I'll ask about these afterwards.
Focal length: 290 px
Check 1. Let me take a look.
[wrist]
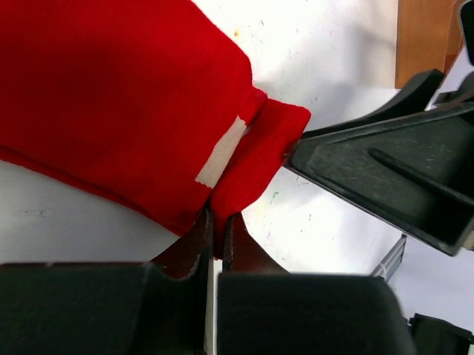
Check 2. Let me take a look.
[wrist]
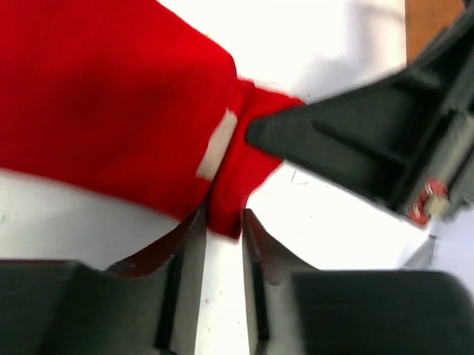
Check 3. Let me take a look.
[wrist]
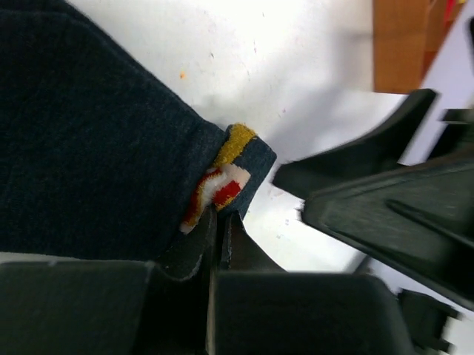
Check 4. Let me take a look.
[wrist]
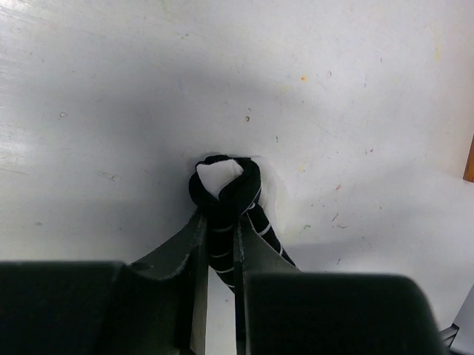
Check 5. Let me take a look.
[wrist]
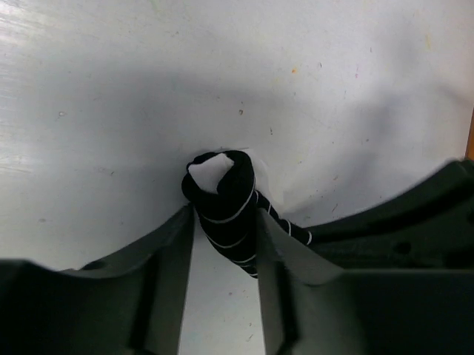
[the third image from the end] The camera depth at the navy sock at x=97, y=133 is eleven centimetres.
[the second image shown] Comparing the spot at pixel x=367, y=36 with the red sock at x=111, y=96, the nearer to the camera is the red sock at x=111, y=96.
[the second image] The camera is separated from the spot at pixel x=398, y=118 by fourteen centimetres.
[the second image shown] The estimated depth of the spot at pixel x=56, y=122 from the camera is ten centimetres.
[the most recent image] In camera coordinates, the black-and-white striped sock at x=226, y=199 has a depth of fourteen centimetres.
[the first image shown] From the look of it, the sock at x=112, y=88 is ten centimetres from the camera.
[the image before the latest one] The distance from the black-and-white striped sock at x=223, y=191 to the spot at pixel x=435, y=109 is twenty-three centimetres.
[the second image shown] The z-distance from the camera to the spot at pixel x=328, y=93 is twenty-three centimetres.
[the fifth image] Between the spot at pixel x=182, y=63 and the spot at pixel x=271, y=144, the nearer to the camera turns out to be the spot at pixel x=182, y=63.
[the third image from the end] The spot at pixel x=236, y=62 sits sixteen centimetres from the camera.
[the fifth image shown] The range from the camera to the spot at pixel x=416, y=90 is twenty-four centimetres.
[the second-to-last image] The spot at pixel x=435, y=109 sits twenty-six centimetres from the camera.
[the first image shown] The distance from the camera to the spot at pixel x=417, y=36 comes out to thirty-one centimetres.
